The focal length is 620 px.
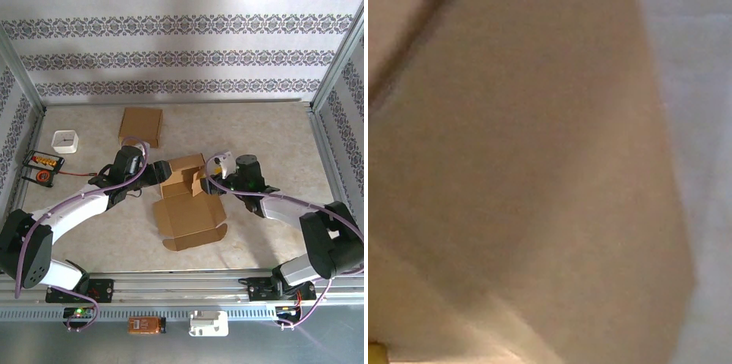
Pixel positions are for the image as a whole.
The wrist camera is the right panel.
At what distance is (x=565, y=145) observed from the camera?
86 millimetres

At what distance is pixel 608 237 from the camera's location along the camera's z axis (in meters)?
0.11

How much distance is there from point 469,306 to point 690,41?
0.608ft

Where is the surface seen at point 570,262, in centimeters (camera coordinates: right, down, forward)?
(0.3, 1.2, 9.8)

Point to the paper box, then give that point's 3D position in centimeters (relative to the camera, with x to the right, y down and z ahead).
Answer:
(524,150), at (-0.3, -0.4, 7.7)

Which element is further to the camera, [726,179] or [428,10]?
[726,179]

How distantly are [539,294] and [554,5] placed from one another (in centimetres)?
4.2

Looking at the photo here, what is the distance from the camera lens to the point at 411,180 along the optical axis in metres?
0.06

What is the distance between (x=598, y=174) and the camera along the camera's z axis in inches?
3.89

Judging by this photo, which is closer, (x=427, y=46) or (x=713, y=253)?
(x=427, y=46)

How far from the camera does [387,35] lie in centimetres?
5.8

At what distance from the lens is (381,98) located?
0.184 ft

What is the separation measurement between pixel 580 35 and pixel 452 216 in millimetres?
30

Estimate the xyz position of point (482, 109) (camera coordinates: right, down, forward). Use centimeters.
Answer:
(-0.7, -0.8, 6.8)

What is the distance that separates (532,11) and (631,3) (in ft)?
0.09

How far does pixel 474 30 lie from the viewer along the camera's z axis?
0.205ft

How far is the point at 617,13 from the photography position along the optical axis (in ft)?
0.29
